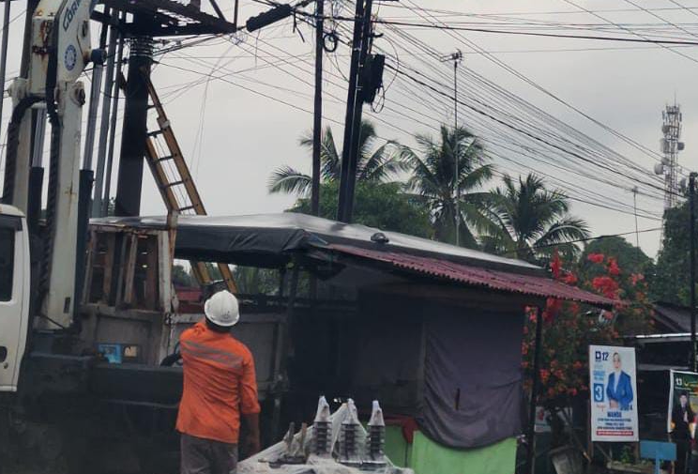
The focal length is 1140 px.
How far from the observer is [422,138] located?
1406 inches

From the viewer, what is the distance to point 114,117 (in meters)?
20.1

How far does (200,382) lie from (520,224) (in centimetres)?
2797

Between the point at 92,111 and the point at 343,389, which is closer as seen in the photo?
the point at 343,389

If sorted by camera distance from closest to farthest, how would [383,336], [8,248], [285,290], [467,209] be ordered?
[8,248] < [383,336] < [285,290] < [467,209]

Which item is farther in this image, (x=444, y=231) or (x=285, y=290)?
(x=444, y=231)

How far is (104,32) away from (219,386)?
11.8 m

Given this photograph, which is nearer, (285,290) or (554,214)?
(285,290)

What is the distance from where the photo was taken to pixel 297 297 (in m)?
13.6

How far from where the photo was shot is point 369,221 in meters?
36.4

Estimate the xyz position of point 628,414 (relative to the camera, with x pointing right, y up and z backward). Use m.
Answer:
(3.00, -1.91, -12.21)

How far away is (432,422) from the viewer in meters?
11.6

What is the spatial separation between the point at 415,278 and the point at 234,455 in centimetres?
331

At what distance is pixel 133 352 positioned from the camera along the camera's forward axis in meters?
10.9

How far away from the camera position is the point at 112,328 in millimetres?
11026

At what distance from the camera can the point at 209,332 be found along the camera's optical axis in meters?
8.29

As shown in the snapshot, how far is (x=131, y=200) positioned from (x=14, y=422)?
372 inches

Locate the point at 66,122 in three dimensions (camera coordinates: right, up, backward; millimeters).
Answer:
(-2616, 1060, -10632)

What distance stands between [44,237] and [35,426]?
172 cm

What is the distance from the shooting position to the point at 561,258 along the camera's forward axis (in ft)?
106

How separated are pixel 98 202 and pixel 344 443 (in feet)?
45.9

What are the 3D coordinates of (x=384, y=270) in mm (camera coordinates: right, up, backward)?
(319, -306, -10319)

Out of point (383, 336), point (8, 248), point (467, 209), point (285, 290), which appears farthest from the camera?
point (467, 209)
